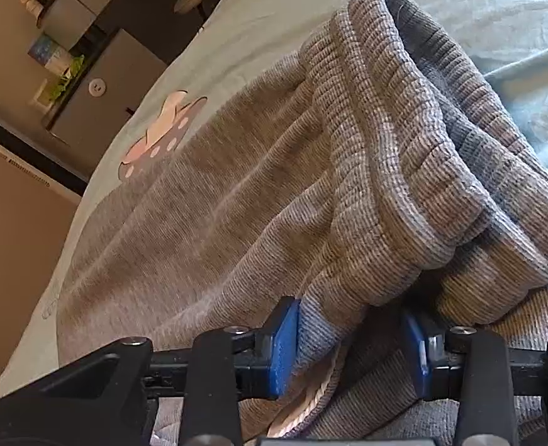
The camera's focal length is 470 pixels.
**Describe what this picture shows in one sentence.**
A black two-fingered gripper is at a bunched greyish-brown knitted garment with thick ribbed edging, lying on a pale printed cloth.

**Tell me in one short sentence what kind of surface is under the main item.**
It is a pale bluish-green cloth with a printed pattern.

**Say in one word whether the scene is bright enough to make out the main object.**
Yes

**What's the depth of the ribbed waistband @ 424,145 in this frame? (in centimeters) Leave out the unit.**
12.4

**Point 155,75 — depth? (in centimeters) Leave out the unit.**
150.2

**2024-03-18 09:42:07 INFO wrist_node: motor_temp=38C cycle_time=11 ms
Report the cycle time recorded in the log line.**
11 ms

